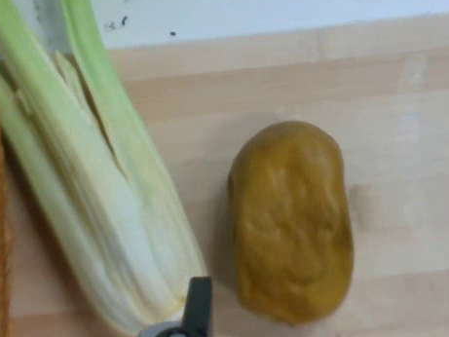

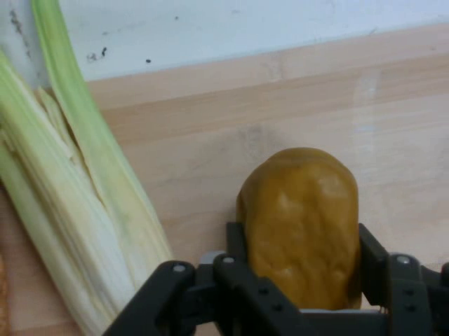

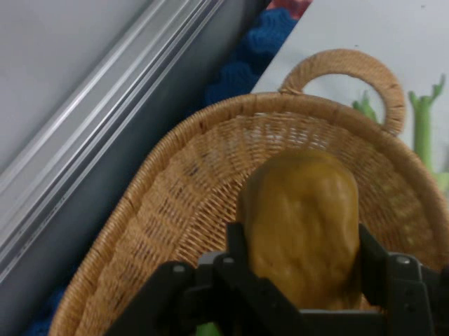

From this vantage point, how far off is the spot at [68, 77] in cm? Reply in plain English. Roughly 48.7 centimetres from the viewpoint.
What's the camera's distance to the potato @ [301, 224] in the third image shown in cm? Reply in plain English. That's 15.0 centimetres.
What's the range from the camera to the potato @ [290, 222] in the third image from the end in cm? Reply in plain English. Maybe 25.0 centimetres.
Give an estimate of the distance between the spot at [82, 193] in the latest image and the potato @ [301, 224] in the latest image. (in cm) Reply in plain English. They're about 44.4 centimetres apart.
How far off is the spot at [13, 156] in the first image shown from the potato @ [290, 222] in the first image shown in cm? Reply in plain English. It comes to 15.6 centimetres.
